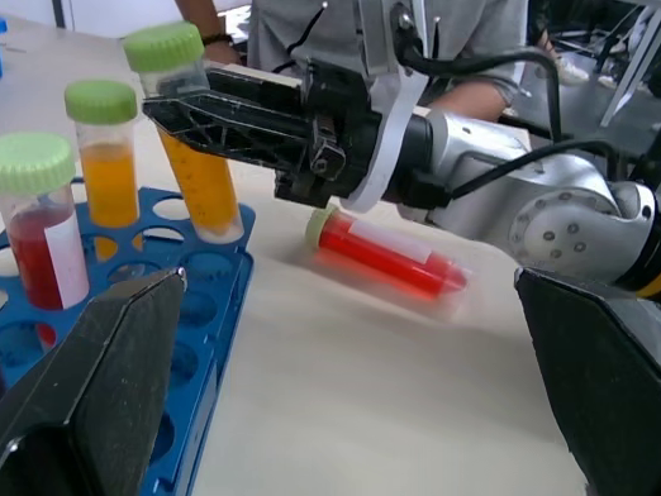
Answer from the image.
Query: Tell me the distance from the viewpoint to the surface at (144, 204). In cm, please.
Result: 29.5
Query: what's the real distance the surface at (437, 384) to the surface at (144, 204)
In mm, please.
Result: 200
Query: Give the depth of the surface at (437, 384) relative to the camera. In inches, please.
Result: 11.1
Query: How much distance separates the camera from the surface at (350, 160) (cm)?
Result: 23.4
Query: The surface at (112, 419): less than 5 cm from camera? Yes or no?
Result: no
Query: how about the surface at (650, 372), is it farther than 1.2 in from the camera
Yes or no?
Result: yes
